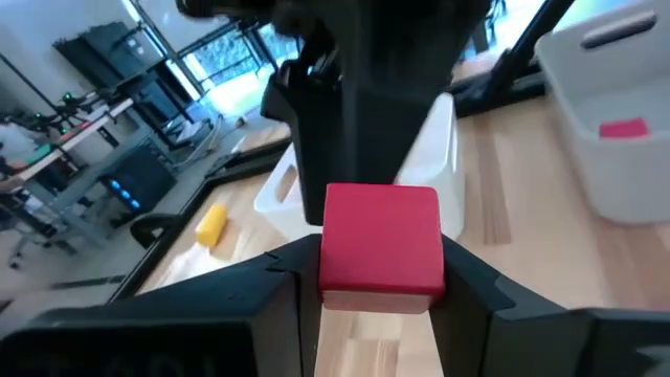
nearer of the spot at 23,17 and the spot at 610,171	spot at 610,171
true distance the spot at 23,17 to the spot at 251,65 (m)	2.36
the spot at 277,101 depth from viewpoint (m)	0.18
